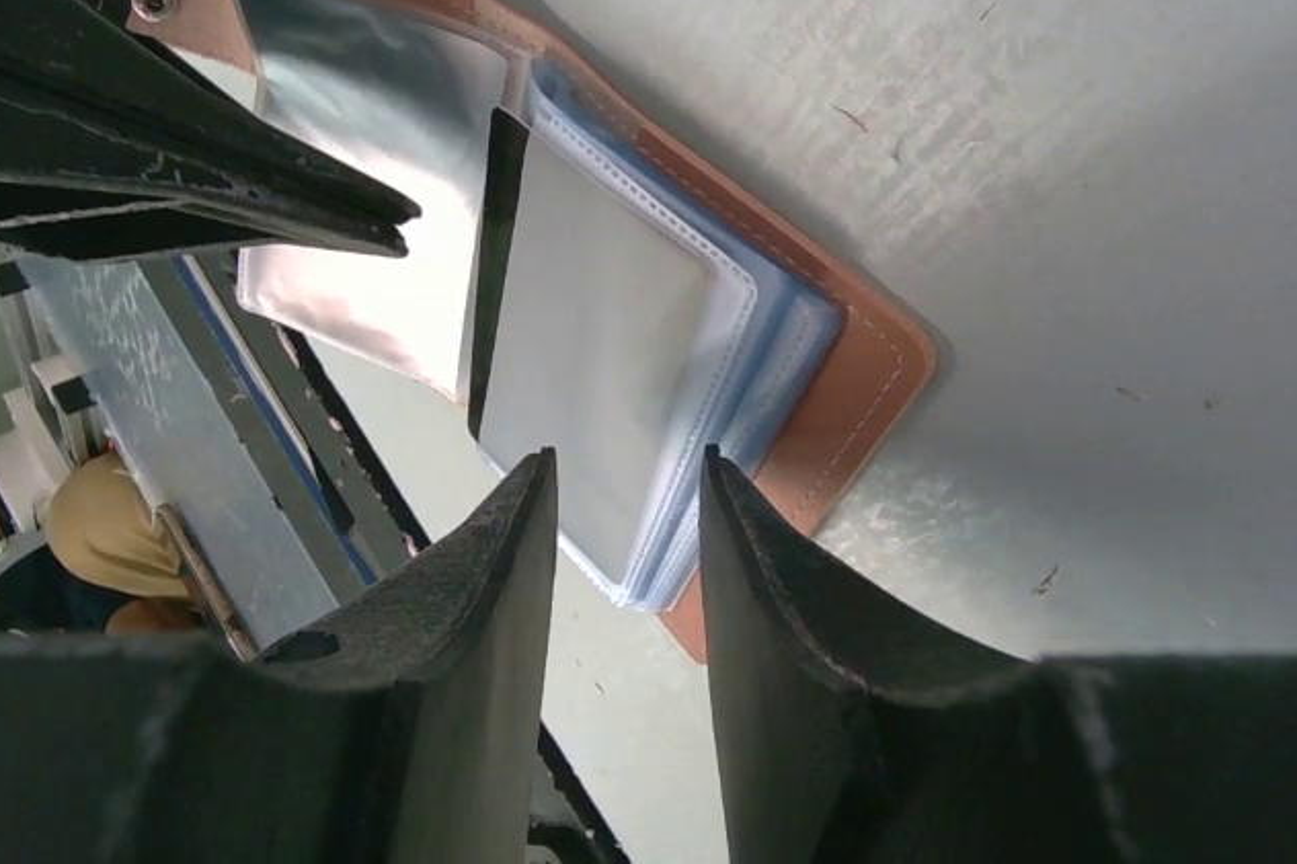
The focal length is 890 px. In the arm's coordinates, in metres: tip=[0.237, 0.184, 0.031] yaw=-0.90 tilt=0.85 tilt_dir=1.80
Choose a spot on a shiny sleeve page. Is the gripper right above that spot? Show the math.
Shiny sleeve page: at (356, 126)
Where the gripper would land: (667, 446)
Gap right in the image ≈ -0.084 m
Gap up in the image ≈ 0.039 m
Image right, in the arm's axes = (cos(yaw), sin(yaw)) = (cos(-0.90), sin(-0.90)) = (0.622, -0.783)
Image up, in the arm's axes = (-sin(yaw), cos(yaw)) = (0.783, 0.622)
Move = gap right · image right + gap up · image up = -0.084 · (0.622, -0.783) + 0.039 · (0.783, 0.622) = (-0.022, 0.090) m
Target = tip + move = (0.237, 0.184) + (-0.022, 0.090) = (0.215, 0.274) m
Length of the move = √((-0.022)² + 0.090²) = 0.093 m
Lined up (within 0.02 m)? 0.093 ≥ 0.02, so no
